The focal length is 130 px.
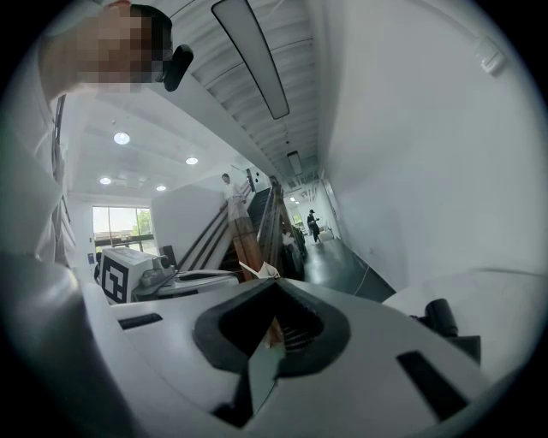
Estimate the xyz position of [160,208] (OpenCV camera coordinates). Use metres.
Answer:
(-1.851, -0.135, 1.689)

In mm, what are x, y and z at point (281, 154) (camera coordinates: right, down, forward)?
(139, -1382, 2701)

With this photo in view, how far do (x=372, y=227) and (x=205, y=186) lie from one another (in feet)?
11.298

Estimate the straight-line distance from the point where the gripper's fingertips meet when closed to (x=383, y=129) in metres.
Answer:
1.069

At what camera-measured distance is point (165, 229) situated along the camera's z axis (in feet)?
5.485

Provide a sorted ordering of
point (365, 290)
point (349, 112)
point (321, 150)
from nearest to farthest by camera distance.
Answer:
point (349, 112)
point (365, 290)
point (321, 150)

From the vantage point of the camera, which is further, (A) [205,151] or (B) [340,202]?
(A) [205,151]

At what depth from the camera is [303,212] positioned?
5.261 meters

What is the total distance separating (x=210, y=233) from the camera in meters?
2.581

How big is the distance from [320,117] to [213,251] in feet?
10.089

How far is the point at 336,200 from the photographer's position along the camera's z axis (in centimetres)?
284.7

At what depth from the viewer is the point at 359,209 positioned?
5.311 ft

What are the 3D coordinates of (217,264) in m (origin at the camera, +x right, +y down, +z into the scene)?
(-1.170, 0.974, 2.396)

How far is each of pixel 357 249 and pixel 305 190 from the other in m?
3.220

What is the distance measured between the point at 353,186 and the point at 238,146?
5.629 ft

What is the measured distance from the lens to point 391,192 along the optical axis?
0.781m

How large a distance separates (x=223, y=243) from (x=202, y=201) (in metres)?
1.064

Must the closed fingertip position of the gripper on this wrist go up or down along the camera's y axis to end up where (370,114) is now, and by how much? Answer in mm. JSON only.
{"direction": "up", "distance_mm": 773}

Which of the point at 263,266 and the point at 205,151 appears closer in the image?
the point at 263,266

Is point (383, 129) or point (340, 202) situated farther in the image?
point (340, 202)

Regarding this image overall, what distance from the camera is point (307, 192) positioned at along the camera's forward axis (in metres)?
5.065

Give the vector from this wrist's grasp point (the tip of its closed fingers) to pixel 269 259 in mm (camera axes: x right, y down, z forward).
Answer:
(-67, 502, 1507)

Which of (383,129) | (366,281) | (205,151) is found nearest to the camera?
(383,129)

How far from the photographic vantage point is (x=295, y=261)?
2433 mm

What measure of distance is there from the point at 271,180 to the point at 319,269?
2369 millimetres

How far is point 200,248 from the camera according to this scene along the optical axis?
2.212 metres

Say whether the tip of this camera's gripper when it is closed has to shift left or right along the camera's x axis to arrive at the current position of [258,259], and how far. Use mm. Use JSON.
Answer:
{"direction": "left", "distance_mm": 138}
